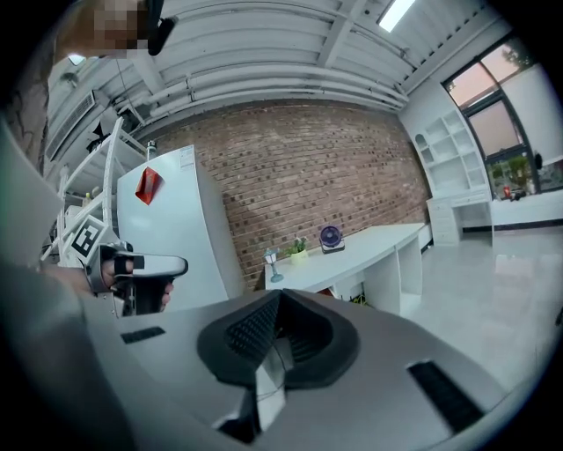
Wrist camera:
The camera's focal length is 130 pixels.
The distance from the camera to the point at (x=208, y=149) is 111.7 cm.
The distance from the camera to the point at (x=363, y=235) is 107.6 cm.
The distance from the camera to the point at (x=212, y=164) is 111.7 cm.
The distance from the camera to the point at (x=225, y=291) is 50.6 cm.
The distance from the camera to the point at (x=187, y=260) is 48.3 cm.
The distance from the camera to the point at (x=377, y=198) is 136.9 cm.
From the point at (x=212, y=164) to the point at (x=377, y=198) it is 183.9 cm.
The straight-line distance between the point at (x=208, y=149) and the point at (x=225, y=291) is 128.5 cm.
